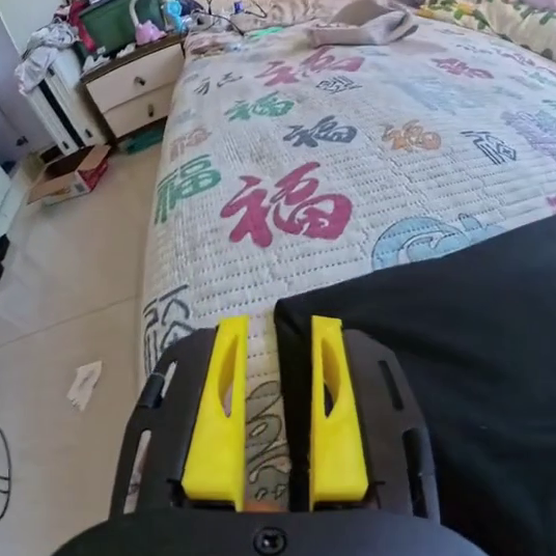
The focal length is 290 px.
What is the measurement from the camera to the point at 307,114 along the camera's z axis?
36.4 centimetres

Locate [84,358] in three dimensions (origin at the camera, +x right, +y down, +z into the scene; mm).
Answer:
(-595, 231, 752)

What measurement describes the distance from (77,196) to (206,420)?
5.519 feet

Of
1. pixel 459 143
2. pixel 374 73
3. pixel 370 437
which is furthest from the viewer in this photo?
pixel 374 73

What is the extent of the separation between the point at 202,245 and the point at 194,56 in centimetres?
85.9

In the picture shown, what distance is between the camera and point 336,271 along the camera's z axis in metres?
0.210

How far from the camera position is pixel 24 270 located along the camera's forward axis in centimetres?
109.6

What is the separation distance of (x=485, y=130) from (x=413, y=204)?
0.204 metres

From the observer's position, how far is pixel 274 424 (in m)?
0.149

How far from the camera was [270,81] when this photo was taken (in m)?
0.477

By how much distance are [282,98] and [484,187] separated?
32.5 cm

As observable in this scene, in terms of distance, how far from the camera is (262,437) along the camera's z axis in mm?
145

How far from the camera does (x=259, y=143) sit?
339mm

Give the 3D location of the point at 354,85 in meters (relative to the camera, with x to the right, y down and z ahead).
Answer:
(0.118, -0.305, 0.398)

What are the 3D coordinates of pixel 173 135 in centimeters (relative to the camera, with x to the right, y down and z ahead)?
(-17.1, -24.0, 43.8)

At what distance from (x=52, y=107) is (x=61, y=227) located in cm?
65.6

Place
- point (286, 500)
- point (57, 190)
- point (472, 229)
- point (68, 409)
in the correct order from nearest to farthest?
point (286, 500)
point (472, 229)
point (68, 409)
point (57, 190)

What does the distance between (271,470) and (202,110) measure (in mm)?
530

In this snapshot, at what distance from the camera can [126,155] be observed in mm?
1415

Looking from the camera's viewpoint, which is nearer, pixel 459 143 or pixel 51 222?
pixel 459 143

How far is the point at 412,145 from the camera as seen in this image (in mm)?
286

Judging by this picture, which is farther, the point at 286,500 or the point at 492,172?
the point at 492,172

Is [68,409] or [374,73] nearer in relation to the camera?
[374,73]
